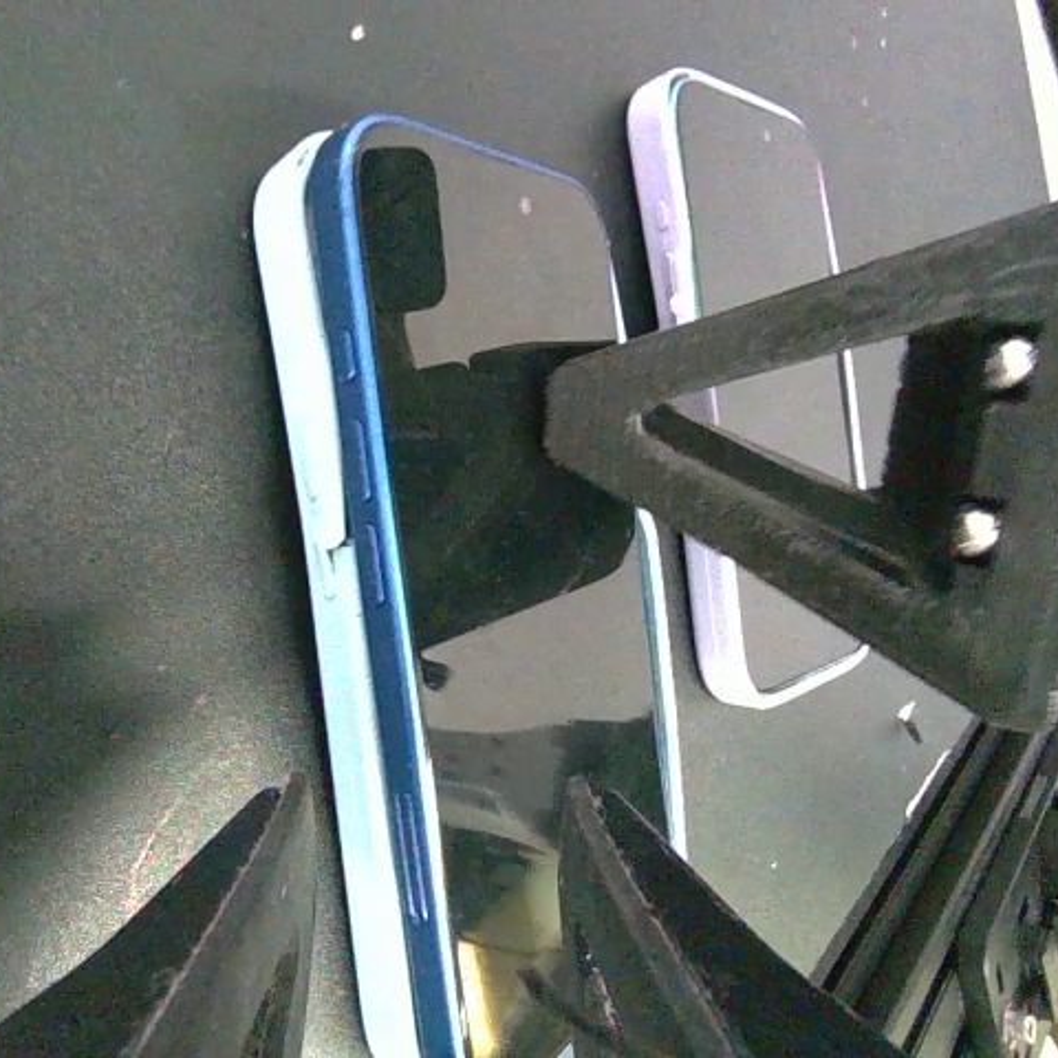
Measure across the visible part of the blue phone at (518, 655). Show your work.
True span ≈ 13.5 cm
Opposite edges: (447, 136), (563, 979)
Span in pixels = √((563 − 447)² + (979 − 136)²) = 851 px
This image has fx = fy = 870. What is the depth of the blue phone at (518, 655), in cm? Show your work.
Distance from the camera = focal length × true span / span in pixels = 870 × 13.5 / 851 = 13.8 cm
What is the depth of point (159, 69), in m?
0.122
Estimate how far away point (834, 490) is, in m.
0.143
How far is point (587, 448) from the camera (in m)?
0.143
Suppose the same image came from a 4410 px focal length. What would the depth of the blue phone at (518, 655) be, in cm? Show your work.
Distance from the camera = focal length × true span / span in pixels = 4410 × 13.5 / 851 = 70.0 cm
